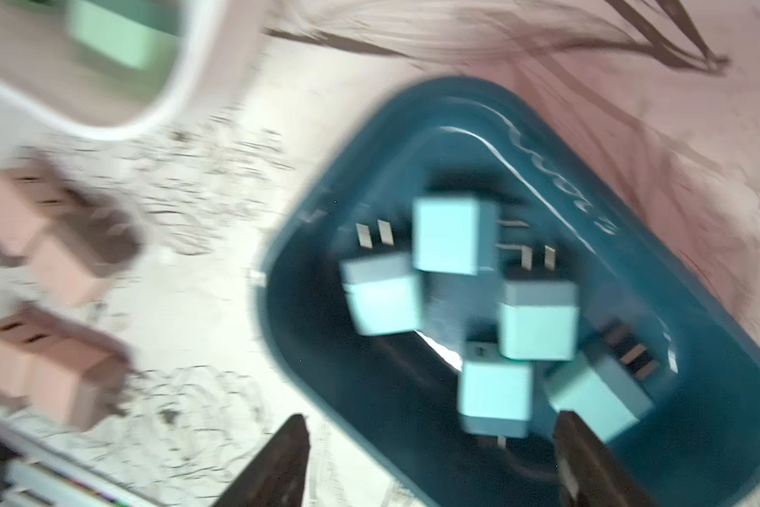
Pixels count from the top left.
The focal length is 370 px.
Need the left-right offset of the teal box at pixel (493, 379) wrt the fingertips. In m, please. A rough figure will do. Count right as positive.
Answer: 0.04
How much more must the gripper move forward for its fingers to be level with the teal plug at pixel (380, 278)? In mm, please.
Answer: 114
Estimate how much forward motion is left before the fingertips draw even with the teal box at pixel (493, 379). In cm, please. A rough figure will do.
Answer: 10
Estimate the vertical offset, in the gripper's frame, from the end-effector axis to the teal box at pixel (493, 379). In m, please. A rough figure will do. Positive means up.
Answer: -0.09
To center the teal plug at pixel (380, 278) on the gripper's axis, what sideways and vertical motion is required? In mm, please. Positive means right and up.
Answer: -32, -31
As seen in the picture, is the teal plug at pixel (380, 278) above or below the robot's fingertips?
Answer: above
